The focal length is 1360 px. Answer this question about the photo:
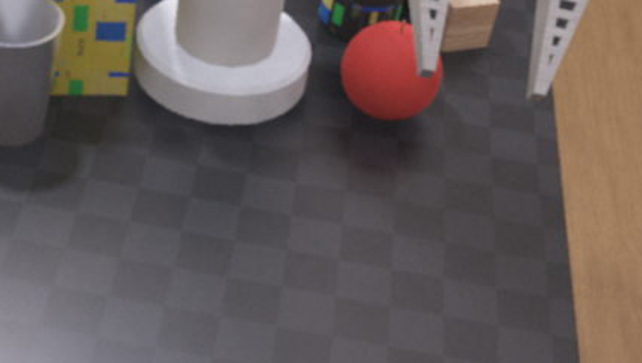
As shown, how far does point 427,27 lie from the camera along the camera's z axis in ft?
1.601

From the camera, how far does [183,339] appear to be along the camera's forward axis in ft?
2.721

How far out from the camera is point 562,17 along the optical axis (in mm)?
494

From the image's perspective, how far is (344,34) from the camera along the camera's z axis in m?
1.099

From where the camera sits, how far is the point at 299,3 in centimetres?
113.8

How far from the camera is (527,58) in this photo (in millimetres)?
1133

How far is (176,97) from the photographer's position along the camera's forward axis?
3.228ft

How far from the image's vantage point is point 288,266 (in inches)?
35.20

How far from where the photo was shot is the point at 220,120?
988 millimetres
